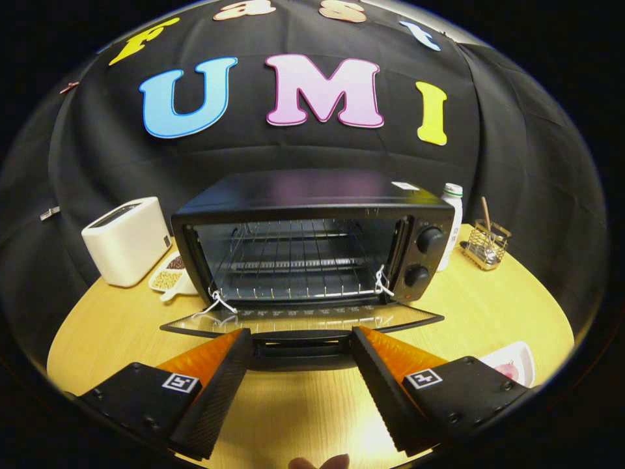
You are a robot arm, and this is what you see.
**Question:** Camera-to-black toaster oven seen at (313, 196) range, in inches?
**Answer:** ~9.0 in

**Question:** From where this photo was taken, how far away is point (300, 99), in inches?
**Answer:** ~19.2 in

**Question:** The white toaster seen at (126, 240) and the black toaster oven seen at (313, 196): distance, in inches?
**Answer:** ~14.7 in

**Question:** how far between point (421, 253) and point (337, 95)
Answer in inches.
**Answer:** ~22.5 in

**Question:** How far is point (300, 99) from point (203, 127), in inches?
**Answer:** ~11.8 in

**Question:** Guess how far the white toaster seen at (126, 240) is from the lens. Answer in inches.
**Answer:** ~11.3 in

